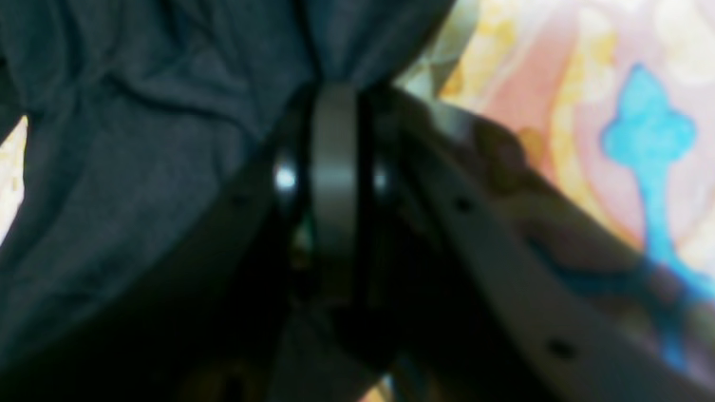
### Tell me how far into the scene the surface at column 441, row 81 sits, measured from the camera. [millimetres] Return JSON.
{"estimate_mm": 119}

### Which object lies further away from the lens, the surface at column 651, row 12 or the surface at column 485, row 31? Return JSON.
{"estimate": "surface at column 485, row 31"}

### Estimate how far from the lens the surface at column 265, row 185 is. [millimetres] Return JSON.
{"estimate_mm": 87}

### Judging from the image, how far is the surface at column 485, row 31 from the surface at column 265, row 185 in millimetres? Return JSON.
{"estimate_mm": 66}

### Could you estimate how far the surface at column 522, row 146 is from the camera in millimetres? Return JSON.
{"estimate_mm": 115}

### What's the depth to the surface at column 666, row 163 in millimetres? Return JSON.
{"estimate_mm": 99}

### Give me the depth of the surface at column 582, row 228. [millimetres] Return JSON.
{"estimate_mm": 108}

